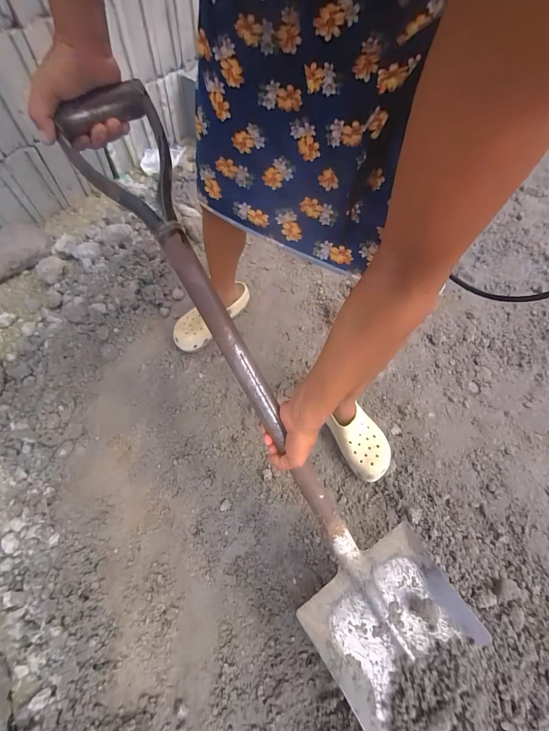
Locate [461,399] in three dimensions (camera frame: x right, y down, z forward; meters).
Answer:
(0.493, 0.096, 0.830)

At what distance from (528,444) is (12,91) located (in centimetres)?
161.4

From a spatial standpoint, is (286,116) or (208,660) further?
(208,660)

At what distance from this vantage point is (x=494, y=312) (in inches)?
39.06

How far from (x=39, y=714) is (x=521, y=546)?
1.000 metres

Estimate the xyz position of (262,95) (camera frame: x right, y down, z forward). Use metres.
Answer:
(-0.016, -0.343, 0.411)

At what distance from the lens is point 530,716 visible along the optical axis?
530 mm

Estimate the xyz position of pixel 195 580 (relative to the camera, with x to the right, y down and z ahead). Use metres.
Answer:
(-0.168, 0.455, 0.618)

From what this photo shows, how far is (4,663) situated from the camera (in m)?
0.519

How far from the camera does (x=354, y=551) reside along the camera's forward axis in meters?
0.467

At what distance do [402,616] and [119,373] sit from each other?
818 millimetres

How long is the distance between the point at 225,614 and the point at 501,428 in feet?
2.621

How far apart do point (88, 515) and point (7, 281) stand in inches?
30.23

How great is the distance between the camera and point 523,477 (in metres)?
0.755

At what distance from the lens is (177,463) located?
2.388ft

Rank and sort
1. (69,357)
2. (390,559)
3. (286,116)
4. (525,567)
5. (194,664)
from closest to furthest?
(286,116) < (390,559) < (194,664) < (525,567) < (69,357)

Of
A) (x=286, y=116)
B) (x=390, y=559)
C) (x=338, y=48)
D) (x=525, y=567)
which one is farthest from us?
(x=525, y=567)

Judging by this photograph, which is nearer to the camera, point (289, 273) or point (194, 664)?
point (194, 664)

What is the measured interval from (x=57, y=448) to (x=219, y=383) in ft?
1.329

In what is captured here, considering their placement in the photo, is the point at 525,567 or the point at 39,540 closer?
the point at 39,540

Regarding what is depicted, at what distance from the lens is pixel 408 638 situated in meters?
0.481

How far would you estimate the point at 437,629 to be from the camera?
493 millimetres

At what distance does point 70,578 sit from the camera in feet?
1.911
